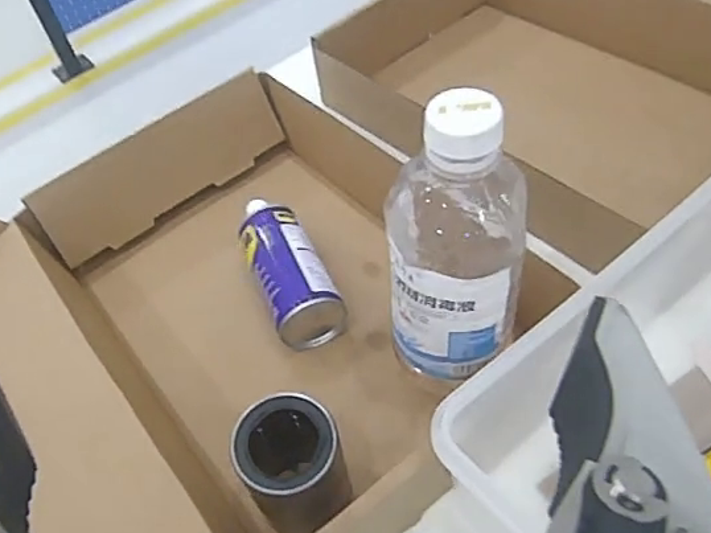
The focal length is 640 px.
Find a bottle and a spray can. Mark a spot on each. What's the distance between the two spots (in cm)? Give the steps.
Bottle: pixel (459, 244), depth ≈ 26.9 cm
Spray can: pixel (292, 275), depth ≈ 38.0 cm
Gap across the image ≈ 6.8 cm
Depth gap = 38.0 − 26.9 = 11.1 cm
Distance = √(gap across the image² + depth gap²) = √(6.8² + 11.1²) = 13.0 cm
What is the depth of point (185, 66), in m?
2.195
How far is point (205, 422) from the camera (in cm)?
38.8
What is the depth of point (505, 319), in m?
0.314
